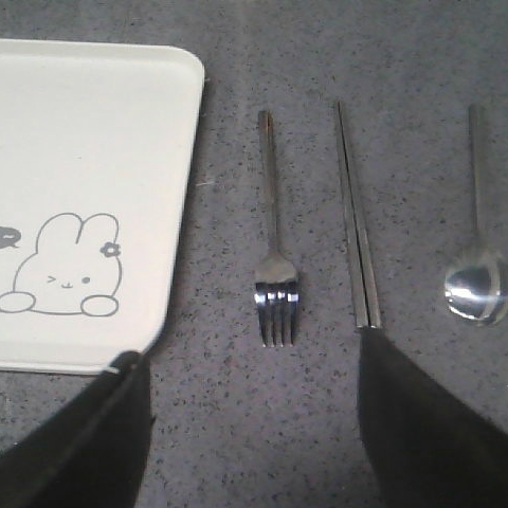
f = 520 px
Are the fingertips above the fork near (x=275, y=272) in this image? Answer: No.
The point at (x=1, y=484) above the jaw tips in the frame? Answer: No.
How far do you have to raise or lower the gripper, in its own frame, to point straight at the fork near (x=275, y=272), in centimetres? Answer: You'd move 5.0 centimetres down.
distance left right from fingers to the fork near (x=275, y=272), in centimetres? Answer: About 1.2 centimetres to the right.
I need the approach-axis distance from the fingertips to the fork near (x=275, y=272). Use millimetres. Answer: I'd say 174 millimetres.
